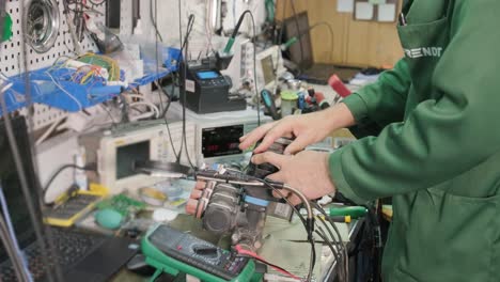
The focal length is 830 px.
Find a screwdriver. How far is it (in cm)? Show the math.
Location: (269, 104)
Opposite edges: (263, 89), (277, 120)
Apparent size = √((277 − 263)² + (120 − 89)²) = 34 px
Actual size ≈ 9.5 cm
Depth = focal length × actual size / apparent size = 830 × 9.5 / 34 = 231.9 cm
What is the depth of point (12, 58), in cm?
152.2
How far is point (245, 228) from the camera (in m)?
1.57
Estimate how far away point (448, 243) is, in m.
1.45
